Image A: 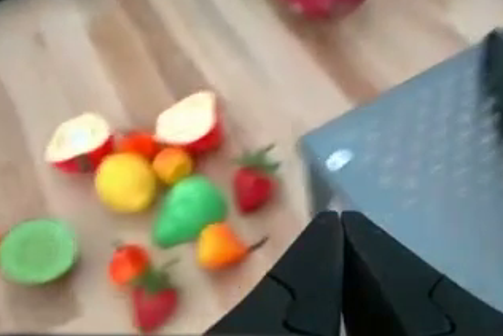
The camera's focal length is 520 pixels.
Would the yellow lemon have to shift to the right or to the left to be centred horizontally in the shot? right
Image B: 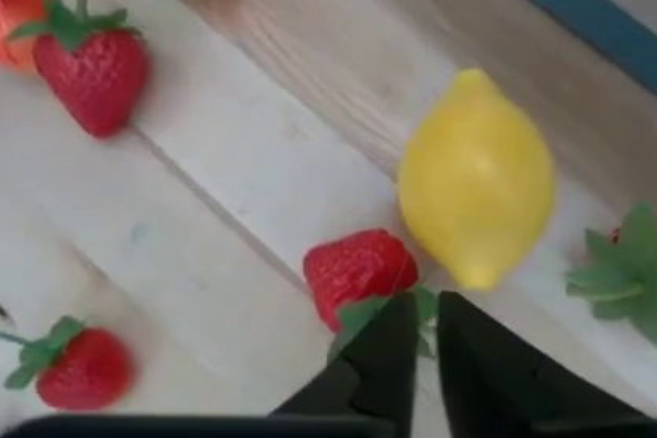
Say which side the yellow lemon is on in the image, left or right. right
